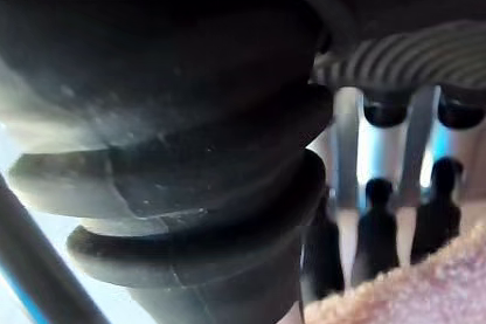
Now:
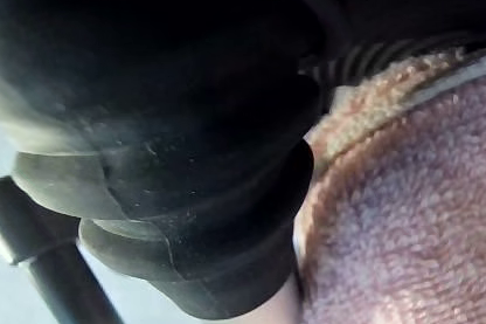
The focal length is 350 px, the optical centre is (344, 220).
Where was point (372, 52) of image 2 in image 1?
moved
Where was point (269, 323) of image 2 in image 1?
moved
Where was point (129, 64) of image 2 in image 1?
on the gripper
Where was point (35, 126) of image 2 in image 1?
on the gripper
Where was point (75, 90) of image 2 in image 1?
on the gripper
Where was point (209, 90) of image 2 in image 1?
on the gripper
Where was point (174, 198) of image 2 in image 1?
on the gripper
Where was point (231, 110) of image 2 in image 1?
on the gripper
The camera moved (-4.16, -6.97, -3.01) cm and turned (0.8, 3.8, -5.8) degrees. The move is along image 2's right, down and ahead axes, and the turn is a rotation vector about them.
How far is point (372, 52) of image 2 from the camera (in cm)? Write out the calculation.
Same point in image 1: it moved, so can't triangulate
Depth by eye ≈ 8.8 cm
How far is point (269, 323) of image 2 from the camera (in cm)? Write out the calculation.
Same point in image 1: it moved, so can't triangulate
Depth by eye ≈ 7.9 cm
